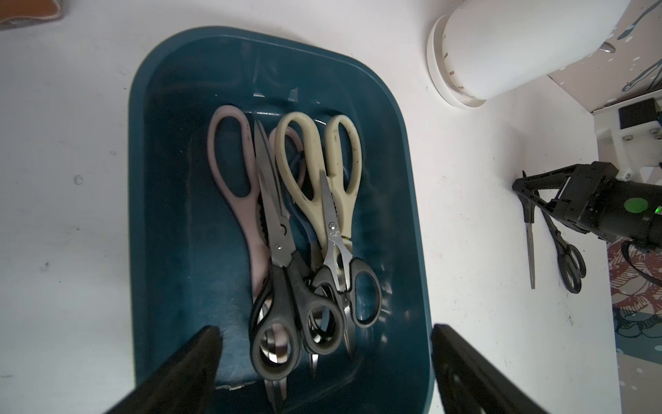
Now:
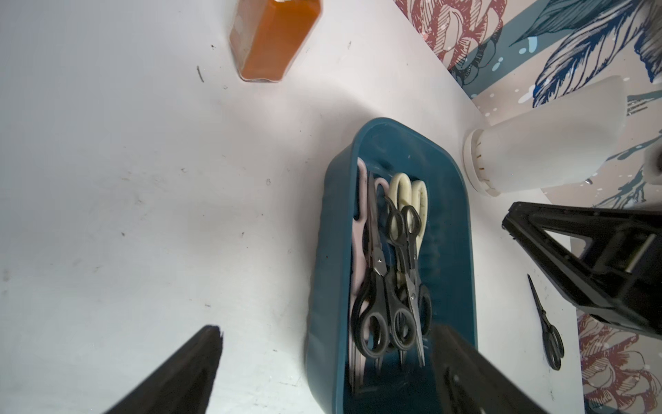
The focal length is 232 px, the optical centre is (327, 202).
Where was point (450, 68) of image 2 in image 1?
out of view
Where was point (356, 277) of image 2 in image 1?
[254, 272]
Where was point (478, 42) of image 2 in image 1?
out of view
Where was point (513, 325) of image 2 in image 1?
[515, 260]
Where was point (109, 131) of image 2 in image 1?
out of view
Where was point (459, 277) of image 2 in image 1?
[402, 239]
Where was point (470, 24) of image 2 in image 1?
out of view
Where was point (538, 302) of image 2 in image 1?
[550, 223]
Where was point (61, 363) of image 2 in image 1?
out of view
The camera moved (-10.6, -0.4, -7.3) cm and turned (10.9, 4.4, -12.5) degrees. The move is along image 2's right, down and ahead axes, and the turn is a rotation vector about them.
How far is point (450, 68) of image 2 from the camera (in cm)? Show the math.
Same point in image 1: out of view, so can't triangulate
Depth by eye: about 47.0 cm
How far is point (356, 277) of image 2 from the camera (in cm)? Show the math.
Same point in image 1: (254, 272)
Lens distortion: small
Without the rotation = (254, 272) rotated by (-10.9, -4.4, 12.5) degrees = (207, 304)
Disparity in x = 207 - 356 = -149 px
Pixels from centre = 207 - 327 = -120 px
Depth = (focal length * move right - pixels from centre * move ahead) / disparity = (232 * (-10.6) - (-120) * (-7.3)) / (-149) = (-2459.2 - 876) / (-149) = -3335.2 / (-149) = 22.4 cm
